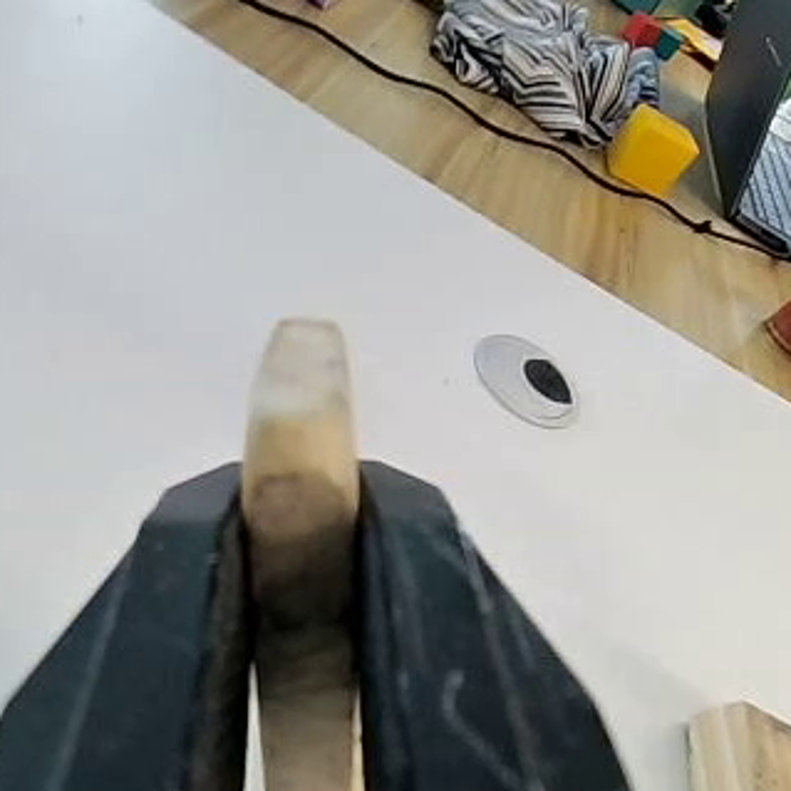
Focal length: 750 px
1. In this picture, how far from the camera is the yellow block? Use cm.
63.1 cm
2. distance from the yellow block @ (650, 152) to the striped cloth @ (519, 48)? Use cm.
14.6 cm
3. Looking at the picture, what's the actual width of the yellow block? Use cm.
6.2 cm
